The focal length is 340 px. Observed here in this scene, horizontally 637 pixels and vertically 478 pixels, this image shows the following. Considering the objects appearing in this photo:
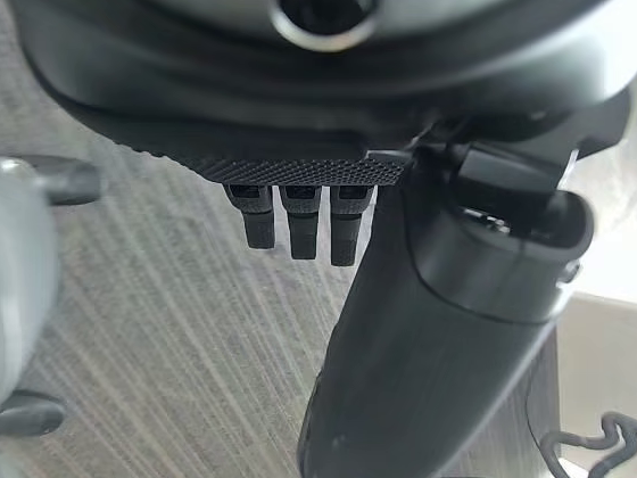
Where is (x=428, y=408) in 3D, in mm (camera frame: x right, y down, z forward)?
(20, 31, 62)

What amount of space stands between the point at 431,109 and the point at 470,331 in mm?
35

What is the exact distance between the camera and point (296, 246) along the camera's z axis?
0.682 ft

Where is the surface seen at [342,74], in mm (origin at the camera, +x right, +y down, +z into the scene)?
(3, -22, 46)

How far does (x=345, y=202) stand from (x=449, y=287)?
0.109m

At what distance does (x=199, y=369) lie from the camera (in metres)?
0.628

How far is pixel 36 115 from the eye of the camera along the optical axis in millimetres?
471

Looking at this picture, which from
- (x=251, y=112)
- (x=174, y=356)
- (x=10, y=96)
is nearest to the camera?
(x=251, y=112)

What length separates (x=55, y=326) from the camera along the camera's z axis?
514 millimetres

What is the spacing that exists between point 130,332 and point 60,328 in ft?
0.298

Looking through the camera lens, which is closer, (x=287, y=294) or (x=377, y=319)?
(x=377, y=319)

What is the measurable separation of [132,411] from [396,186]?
679 millimetres

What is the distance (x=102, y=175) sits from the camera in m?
0.513

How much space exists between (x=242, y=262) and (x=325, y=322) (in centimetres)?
24.0

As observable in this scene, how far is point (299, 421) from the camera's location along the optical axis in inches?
29.79

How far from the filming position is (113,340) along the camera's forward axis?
55.2 centimetres

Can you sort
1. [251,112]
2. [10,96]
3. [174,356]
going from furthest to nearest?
[174,356]
[10,96]
[251,112]

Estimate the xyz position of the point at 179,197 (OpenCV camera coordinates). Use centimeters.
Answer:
(-22.4, -6.6, 56.6)

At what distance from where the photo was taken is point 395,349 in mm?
60

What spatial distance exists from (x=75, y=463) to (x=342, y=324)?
2.307 feet

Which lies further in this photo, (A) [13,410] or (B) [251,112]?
(A) [13,410]

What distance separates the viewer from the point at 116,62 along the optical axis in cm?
4.6
